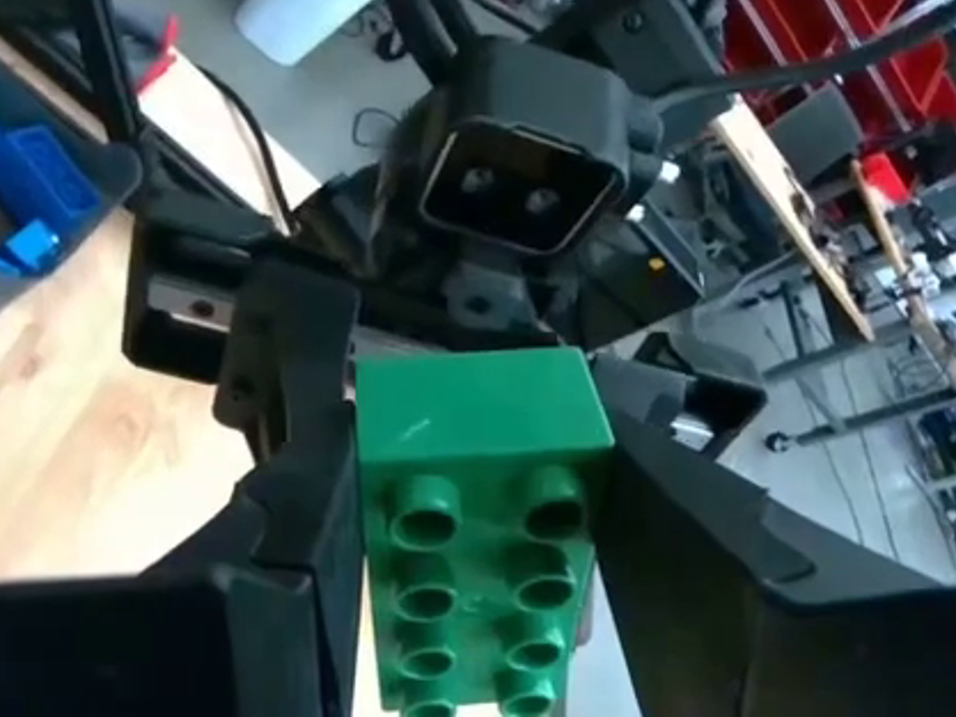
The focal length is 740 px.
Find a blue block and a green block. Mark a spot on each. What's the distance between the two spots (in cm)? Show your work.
Blue block: at (40, 188), depth ≈ 47.0 cm
Green block: at (484, 427), depth ≈ 9.2 cm
Gap across the image ≈ 26.5 cm
Depth gap = 47.0 - 9.2 = 37.8 cm
Total distance = √(gap across the image² + depth gap²) = √(26.5² + 37.8²) = 46.2 cm
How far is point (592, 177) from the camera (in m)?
0.190
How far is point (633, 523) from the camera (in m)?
0.084
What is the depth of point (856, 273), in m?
3.527
